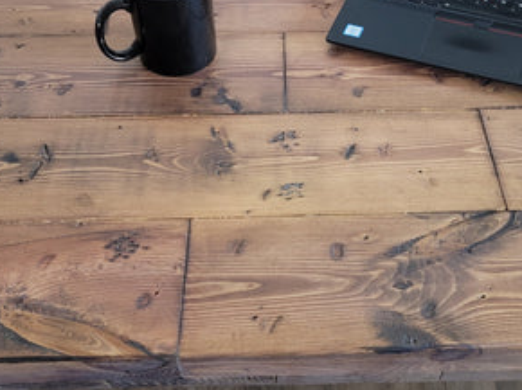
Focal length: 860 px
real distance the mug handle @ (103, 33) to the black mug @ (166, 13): 66 millimeters
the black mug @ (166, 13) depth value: 799 millimeters
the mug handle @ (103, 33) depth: 816 millimeters
